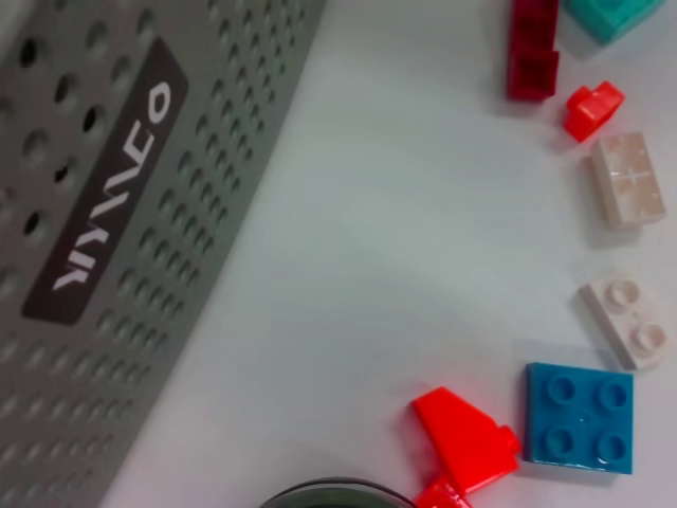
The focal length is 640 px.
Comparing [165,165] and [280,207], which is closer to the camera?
[165,165]

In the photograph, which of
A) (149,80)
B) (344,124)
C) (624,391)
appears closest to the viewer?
(149,80)

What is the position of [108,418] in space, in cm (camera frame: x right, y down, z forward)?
(-5.9, 4.2, 17.1)

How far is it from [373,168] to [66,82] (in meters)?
0.15

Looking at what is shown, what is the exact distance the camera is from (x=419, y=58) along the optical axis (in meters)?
0.25

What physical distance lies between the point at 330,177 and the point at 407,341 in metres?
0.07

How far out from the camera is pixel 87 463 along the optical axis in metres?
0.17

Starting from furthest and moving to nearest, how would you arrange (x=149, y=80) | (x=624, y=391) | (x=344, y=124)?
(x=344, y=124), (x=624, y=391), (x=149, y=80)

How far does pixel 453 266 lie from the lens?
0.23m

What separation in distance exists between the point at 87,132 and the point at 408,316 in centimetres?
13.7

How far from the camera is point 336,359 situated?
22.0 centimetres

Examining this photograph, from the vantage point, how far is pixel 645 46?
0.25 meters

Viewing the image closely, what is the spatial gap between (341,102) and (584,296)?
0.11 meters

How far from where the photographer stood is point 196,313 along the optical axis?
0.21 metres

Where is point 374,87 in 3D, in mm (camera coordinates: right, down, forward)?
(17, -65, 245)

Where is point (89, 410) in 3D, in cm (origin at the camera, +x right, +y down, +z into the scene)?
(-5.9, 3.7, 15.7)

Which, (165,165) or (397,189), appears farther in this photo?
(397,189)

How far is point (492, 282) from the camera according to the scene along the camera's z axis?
0.23 metres

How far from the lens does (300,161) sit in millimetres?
238

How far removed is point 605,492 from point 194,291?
0.14m

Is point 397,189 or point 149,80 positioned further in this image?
point 397,189

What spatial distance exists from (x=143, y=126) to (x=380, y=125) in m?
0.13

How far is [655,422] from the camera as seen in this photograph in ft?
0.69
